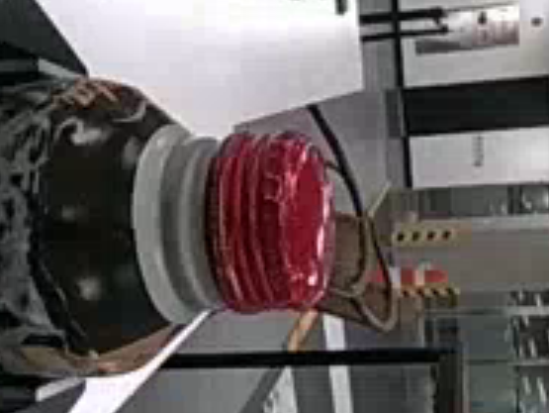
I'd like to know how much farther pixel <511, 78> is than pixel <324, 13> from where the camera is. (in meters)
6.08 m
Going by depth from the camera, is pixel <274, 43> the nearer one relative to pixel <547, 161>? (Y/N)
Y
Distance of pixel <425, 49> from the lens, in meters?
7.72 m
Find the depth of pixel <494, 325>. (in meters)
7.70 m
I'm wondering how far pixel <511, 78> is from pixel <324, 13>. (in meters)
6.76 m
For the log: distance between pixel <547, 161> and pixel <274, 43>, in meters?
7.26 m
